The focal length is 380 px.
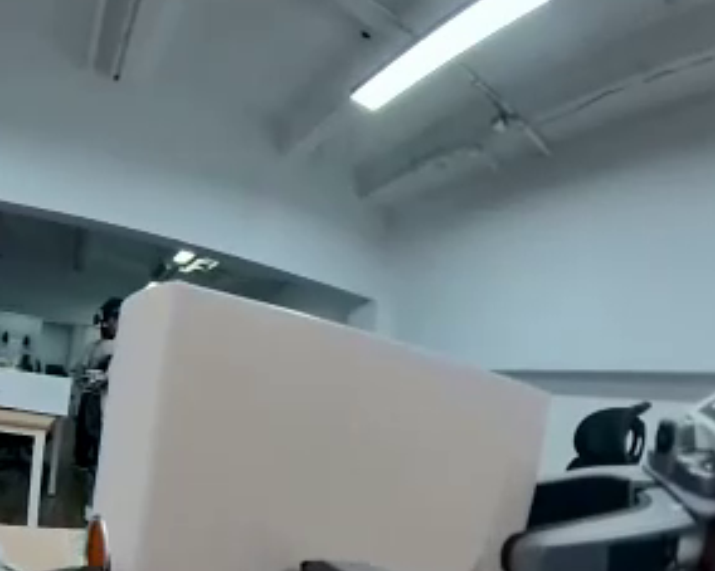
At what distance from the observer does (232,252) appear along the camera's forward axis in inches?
113.00

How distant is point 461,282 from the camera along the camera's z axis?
328.4cm

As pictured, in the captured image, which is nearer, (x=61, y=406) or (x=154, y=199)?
(x=61, y=406)

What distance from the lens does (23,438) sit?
219.8cm

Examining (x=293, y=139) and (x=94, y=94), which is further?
(x=293, y=139)

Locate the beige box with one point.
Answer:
(288, 474)

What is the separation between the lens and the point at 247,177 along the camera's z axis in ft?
10.200

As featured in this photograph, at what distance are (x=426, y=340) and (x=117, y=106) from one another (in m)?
3.090

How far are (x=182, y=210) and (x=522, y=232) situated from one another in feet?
8.203

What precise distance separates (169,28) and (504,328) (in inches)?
121.95

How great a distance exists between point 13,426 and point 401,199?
3.729 metres

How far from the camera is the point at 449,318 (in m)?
3.279

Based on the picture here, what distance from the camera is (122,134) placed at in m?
2.459

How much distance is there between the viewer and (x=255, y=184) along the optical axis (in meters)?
3.142

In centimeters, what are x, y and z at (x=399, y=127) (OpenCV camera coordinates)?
(38.5, -130.8, 333.1)

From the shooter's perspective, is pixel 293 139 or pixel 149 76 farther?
pixel 293 139

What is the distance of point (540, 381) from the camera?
8.819 ft

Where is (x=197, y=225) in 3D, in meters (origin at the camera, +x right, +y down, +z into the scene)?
(-1.151, -0.494, 2.725)
